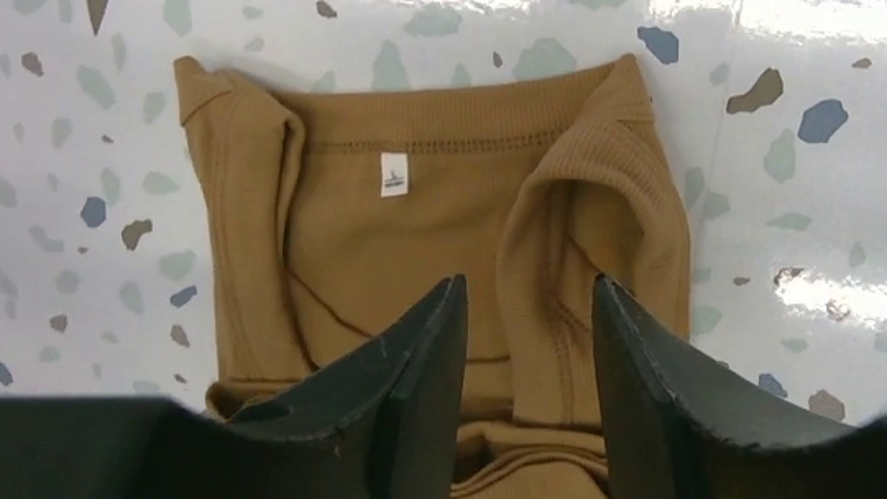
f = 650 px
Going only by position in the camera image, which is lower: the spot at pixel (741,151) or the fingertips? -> The fingertips are lower in the camera image.
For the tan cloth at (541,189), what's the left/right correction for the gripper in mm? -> Approximately 4 mm right.
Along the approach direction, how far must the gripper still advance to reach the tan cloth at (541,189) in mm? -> The tan cloth at (541,189): 51 mm.
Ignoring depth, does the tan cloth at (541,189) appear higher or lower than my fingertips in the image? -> The tan cloth at (541,189) is higher in the image.
